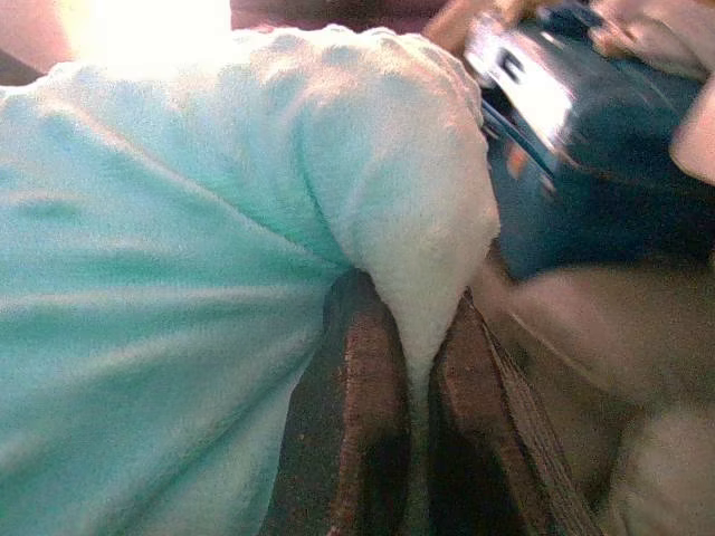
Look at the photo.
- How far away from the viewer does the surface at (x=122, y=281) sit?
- ~3.6 inches.
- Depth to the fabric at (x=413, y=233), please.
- ~2.8 inches.
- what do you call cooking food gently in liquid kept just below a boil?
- simmering
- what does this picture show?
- a close-up of a gripper's dark fingers pinching a fluffy light turquoise cloth, with a blurry dark blue object off to the right.
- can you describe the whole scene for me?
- a dark two-fingered gripper is pinching a soft, light turquoise cloth that bunches up and spreads out to the left. on the right there's a blurry dark blue object with a shiny pale part, sitting near some beige or brownish material. a very bright patch of light shows at the top left.
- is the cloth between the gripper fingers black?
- no, it's light turquoise
